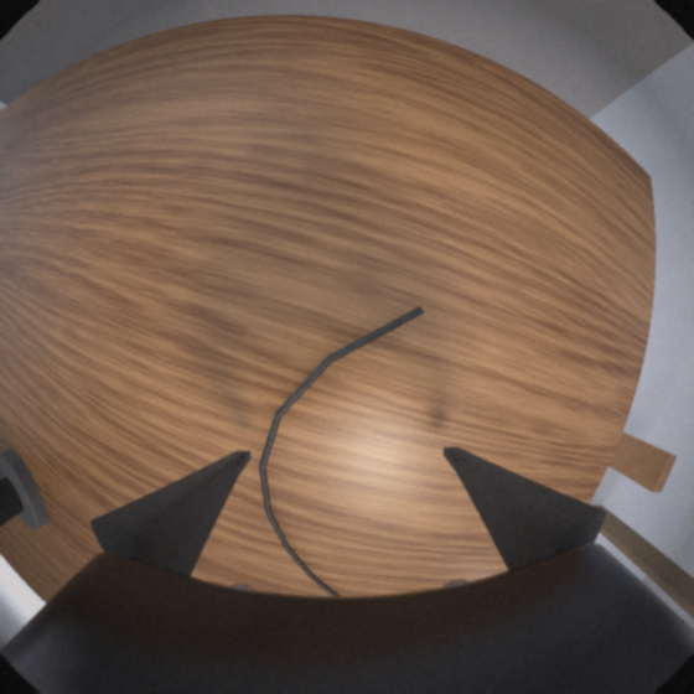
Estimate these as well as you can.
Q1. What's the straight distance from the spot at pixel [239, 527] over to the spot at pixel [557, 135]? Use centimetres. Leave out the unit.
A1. 31.5

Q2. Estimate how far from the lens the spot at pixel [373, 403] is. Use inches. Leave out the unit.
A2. 5.1

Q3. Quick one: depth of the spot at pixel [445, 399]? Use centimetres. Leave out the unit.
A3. 13.0

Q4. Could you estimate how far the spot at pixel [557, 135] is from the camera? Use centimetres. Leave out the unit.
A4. 11.5

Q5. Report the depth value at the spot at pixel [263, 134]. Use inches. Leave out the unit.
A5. 4.6

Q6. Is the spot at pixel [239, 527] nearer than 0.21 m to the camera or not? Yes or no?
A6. Yes.

